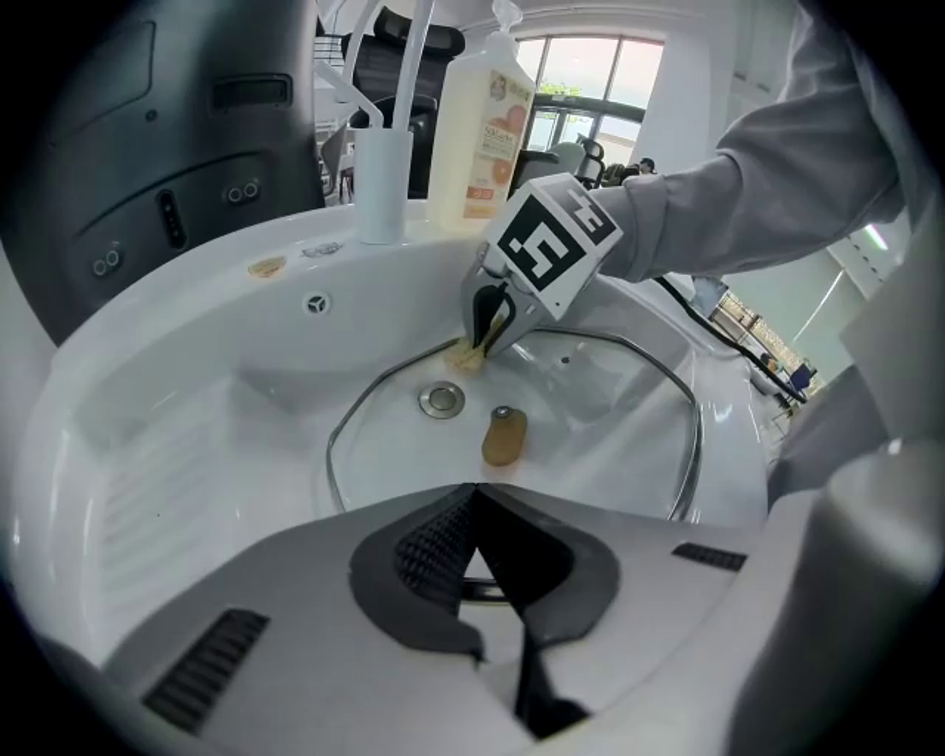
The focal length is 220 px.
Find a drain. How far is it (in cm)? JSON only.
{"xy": [440, 400], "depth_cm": 28.5}
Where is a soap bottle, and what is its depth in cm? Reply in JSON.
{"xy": [480, 182], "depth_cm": 21.6}
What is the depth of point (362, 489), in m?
0.176
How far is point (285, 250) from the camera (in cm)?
17.2
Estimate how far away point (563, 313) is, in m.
0.164
